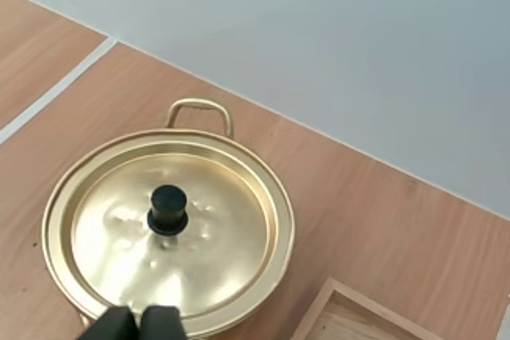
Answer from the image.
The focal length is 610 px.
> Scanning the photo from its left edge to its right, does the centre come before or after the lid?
after
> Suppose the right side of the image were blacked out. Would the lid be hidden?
no
